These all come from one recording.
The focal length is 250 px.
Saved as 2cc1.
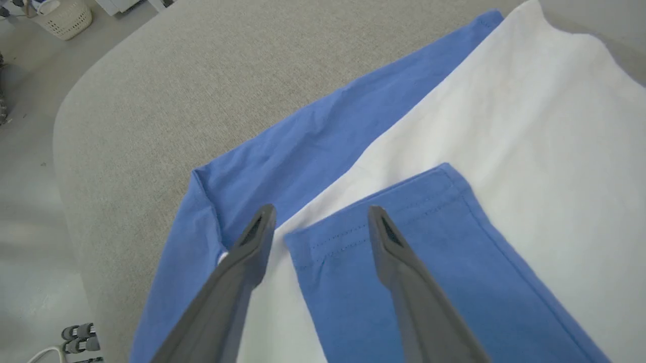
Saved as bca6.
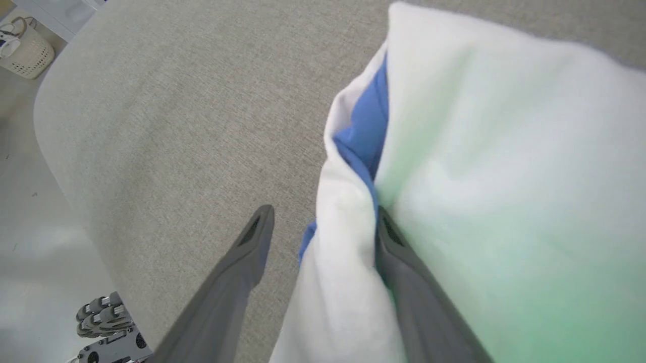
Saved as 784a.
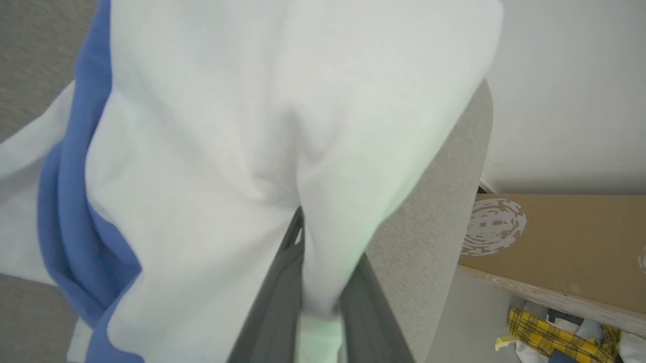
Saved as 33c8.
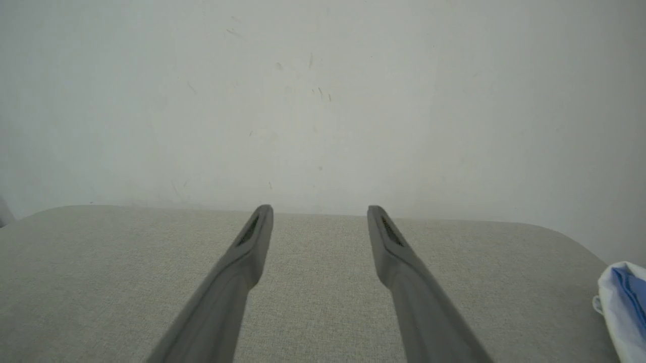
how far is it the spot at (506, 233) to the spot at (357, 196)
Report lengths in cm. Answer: 29cm
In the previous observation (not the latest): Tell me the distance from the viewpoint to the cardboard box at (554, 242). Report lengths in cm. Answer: 58cm
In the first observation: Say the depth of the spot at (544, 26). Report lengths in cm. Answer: 18cm
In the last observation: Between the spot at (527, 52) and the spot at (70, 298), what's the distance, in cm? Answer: 74cm
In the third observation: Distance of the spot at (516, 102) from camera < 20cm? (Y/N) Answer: N
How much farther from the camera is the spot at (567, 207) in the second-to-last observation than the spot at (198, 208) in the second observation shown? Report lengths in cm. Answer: 43cm
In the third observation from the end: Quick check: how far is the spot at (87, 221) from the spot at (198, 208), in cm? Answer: 13cm
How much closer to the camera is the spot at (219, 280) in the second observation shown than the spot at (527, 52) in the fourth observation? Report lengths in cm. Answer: 34cm
